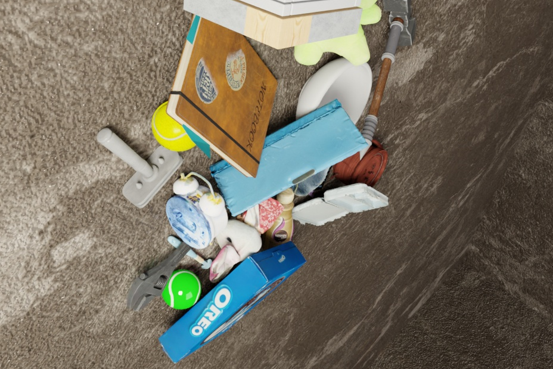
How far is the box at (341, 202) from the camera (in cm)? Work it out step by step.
Edge pixels: (294, 220), (382, 193)
True size ≈ 20.0 cm
Size in the image = sqrt((382 - 294)^2 + (220 - 193)^2) = 92 px
Focal length ≈ 550 px
Distance from the camera = focal length * true size / size in the image = 550 * 20.0 / 92 = 119.6 cm
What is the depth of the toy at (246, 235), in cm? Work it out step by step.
Edge pixels: (211, 262), (282, 207)
True size ≈ 15.3 cm
Size in the image = sqrt((282 - 211)^2 + (262 - 207)^2) = 90 px
Distance from the camera = focal length * true size / size in the image = 550 * 15.3 / 90 = 93.5 cm
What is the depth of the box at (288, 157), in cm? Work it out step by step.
Edge pixels: (220, 192), (353, 122)
True size ≈ 23.2 cm
Size in the image = sqrt((353 - 220)^2 + (192 - 122)^2) = 150 px
Distance from the camera = focal length * true size / size in the image = 550 * 23.2 / 150 = 85.1 cm
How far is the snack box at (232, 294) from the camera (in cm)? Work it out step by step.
Edge pixels: (168, 356), (293, 244)
True size ≈ 30.6 cm
Size in the image = sqrt((293 - 168)^2 + (356 - 244)^2) = 168 px
Distance from the camera = focal length * true size / size in the image = 550 * 30.6 / 168 = 100.2 cm
